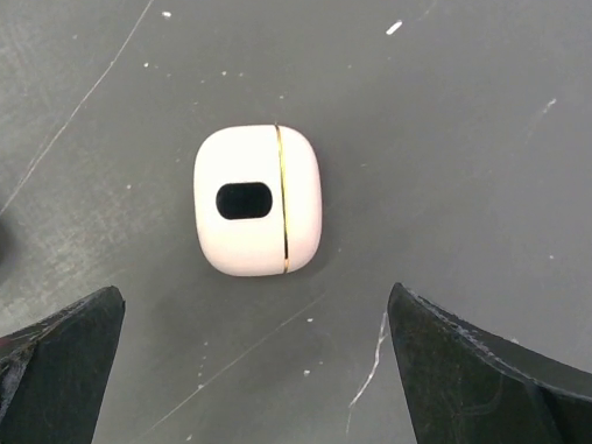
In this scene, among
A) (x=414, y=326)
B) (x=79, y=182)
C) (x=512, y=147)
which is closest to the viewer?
(x=414, y=326)

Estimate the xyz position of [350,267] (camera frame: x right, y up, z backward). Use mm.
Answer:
(22, -18, -186)

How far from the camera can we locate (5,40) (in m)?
0.158

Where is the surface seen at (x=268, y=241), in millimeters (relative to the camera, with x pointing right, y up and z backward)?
(-9, -7, -155)

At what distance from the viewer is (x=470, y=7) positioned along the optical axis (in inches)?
7.76

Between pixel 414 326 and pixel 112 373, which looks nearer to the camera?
pixel 414 326

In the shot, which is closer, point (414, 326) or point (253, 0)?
point (414, 326)

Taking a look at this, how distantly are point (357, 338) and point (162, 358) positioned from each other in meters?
0.078

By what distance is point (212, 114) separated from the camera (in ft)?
0.571

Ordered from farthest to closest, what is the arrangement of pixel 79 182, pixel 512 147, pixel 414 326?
pixel 512 147, pixel 79 182, pixel 414 326

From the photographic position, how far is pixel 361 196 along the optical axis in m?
0.187

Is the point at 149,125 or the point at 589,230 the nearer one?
the point at 149,125

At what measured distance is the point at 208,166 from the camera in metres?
0.154

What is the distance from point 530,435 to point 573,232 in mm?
162

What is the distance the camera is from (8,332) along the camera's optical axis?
159mm

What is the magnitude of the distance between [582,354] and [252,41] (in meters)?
0.198

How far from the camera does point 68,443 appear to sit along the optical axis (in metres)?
0.104

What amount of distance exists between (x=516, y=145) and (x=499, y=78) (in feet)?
0.096

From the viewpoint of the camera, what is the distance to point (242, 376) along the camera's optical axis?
0.177 metres

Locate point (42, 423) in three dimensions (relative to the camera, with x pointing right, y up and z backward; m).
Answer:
(-0.053, -0.042, -0.091)

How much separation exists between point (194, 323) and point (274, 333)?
0.032 meters

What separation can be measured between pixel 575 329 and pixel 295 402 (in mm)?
131

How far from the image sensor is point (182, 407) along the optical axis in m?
0.172
